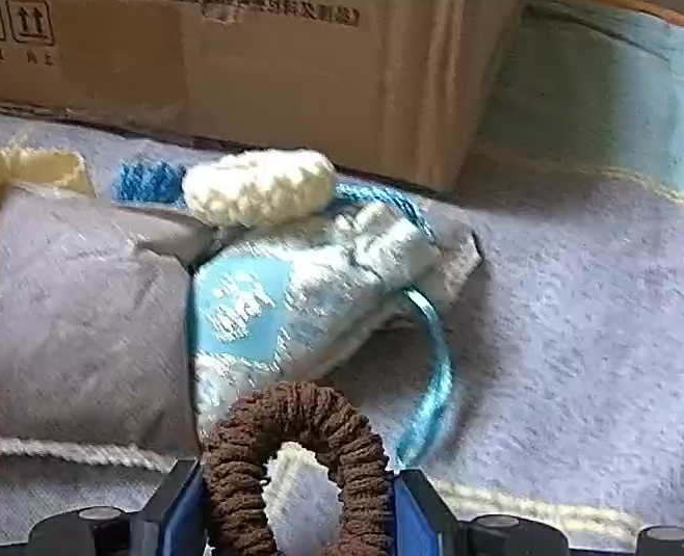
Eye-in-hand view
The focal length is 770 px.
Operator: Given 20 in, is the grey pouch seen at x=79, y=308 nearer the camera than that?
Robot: yes
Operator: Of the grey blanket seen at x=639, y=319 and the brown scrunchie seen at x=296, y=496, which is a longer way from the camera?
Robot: grey blanket
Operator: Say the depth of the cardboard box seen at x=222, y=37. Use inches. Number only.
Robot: 9.7
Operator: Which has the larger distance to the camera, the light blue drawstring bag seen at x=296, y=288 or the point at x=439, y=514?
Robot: light blue drawstring bag seen at x=296, y=288
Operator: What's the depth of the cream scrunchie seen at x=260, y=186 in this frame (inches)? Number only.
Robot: 7.8
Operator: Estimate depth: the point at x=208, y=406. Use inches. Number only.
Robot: 7.3
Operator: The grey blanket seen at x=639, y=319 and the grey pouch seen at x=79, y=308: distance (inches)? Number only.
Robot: 6.4
